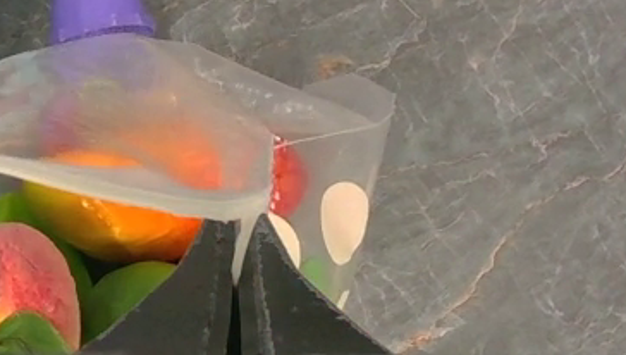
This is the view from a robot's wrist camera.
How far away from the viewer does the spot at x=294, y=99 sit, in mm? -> 380
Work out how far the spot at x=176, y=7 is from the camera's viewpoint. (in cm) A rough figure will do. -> 37
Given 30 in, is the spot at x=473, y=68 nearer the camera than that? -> Yes
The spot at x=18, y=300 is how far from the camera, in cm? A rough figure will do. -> 21
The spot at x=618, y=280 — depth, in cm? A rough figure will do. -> 42
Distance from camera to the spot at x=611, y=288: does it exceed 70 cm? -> No
